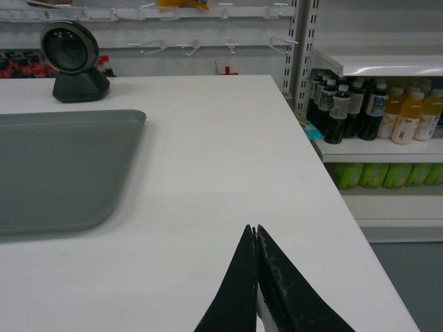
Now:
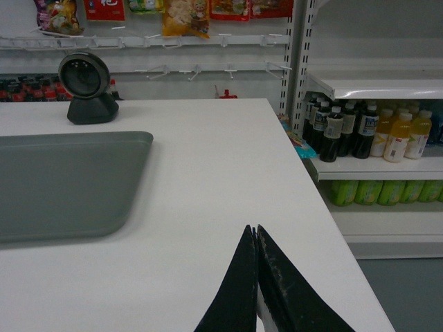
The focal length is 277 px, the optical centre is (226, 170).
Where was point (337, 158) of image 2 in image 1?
[342, 139]
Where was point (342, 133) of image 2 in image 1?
[348, 113]
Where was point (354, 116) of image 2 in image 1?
[362, 95]
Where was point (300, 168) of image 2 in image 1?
[309, 151]
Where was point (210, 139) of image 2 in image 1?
[209, 118]
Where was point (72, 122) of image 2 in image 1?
[58, 100]
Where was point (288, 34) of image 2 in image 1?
[293, 5]
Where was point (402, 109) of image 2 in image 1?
[413, 88]
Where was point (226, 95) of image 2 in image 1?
[227, 73]
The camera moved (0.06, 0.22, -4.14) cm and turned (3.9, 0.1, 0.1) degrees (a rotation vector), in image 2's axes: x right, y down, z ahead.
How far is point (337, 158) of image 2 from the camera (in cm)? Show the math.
Same point in image 1: (342, 139)
Lens distortion: small
Without the rotation = (342, 139) rotated by (-3.9, -0.1, -0.1) degrees = (341, 158)
Disparity in x = 341 - 337 = 4 px, too small to triangulate
Depth by eye ~ 110.9 cm
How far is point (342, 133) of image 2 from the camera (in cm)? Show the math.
Same point in image 1: (348, 113)
Lens distortion: small
Without the rotation = (348, 113) rotated by (-3.9, -0.1, -0.1) degrees = (346, 132)
Disparity in x = 346 - 342 = 4 px, too small to triangulate
Depth by eye ~ 107.7 cm
